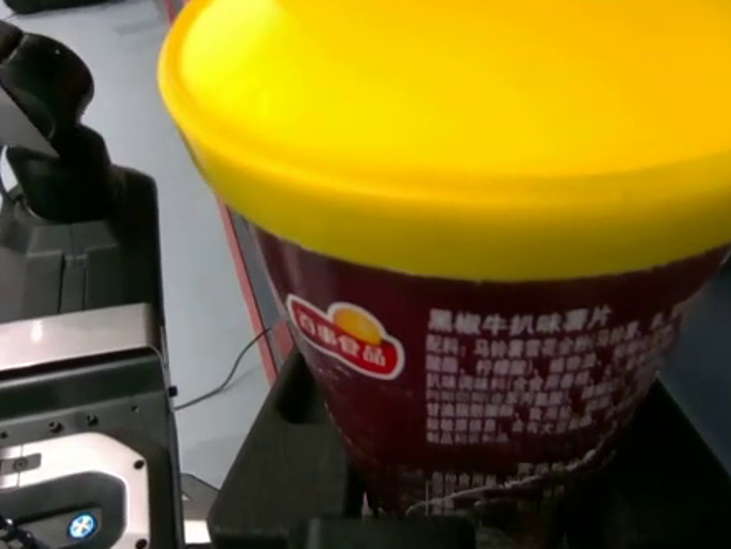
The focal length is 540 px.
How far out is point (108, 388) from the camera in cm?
43.6

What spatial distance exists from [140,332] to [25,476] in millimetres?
123

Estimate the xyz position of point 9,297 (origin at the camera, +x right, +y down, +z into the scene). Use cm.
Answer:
(-28.9, 1.9, 45.9)

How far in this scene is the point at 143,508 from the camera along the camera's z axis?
0.38 meters

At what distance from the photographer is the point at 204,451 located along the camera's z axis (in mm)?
1080

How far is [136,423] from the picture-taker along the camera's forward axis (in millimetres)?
425

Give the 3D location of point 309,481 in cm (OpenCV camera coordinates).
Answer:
(-0.8, 3.0, 7.8)

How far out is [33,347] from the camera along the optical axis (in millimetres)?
431

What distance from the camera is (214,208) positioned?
4.879 feet

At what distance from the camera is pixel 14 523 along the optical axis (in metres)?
0.37

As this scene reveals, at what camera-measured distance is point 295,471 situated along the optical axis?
0.08 metres

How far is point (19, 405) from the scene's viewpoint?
1.382ft

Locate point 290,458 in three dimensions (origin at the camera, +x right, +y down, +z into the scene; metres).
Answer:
(-0.011, 0.027, 0.081)
